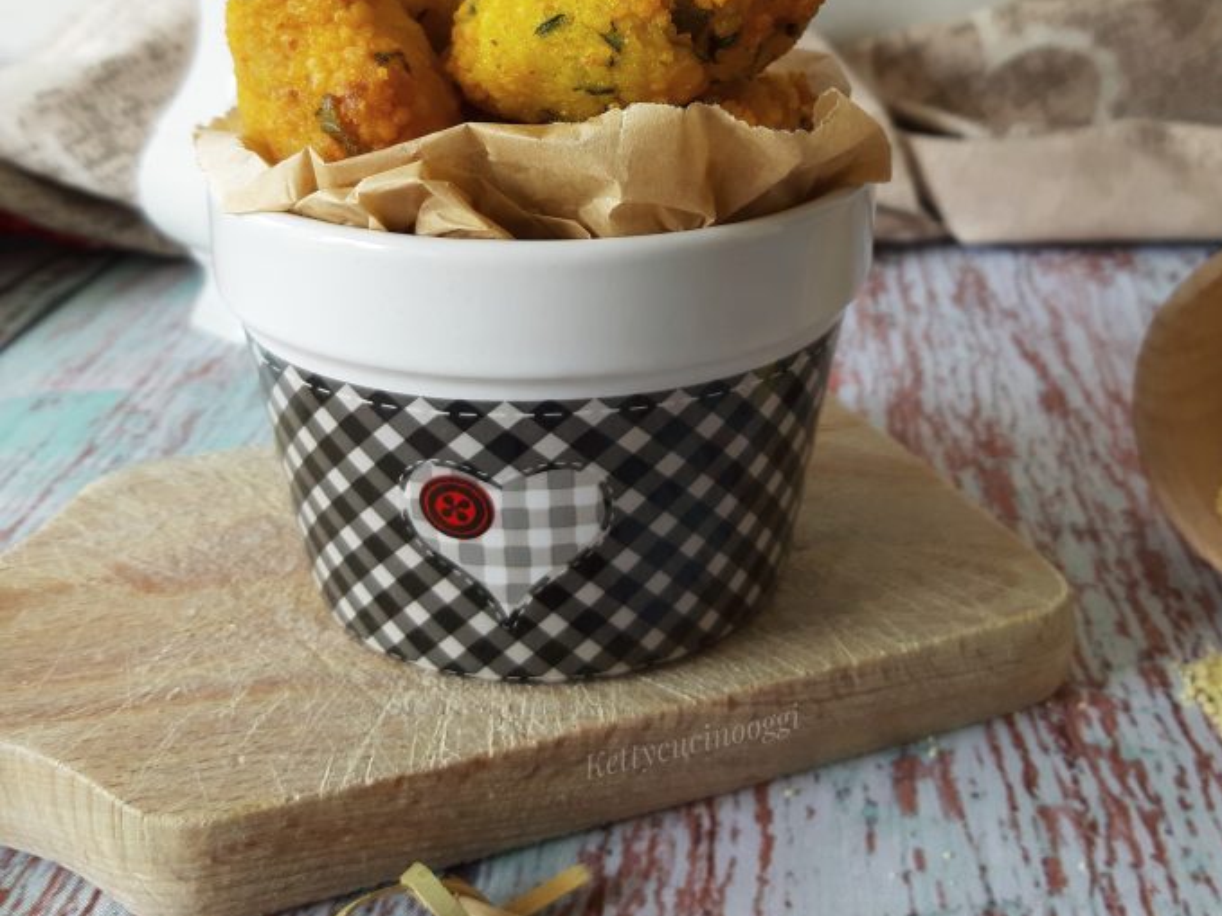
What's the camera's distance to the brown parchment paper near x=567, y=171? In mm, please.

357 mm

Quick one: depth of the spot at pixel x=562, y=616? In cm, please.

37.5 cm

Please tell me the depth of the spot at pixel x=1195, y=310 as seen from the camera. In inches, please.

17.4 in

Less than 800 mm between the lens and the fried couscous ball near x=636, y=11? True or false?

True

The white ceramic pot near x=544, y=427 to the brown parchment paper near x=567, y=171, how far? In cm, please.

3.6 cm

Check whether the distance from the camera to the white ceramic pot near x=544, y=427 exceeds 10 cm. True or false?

True

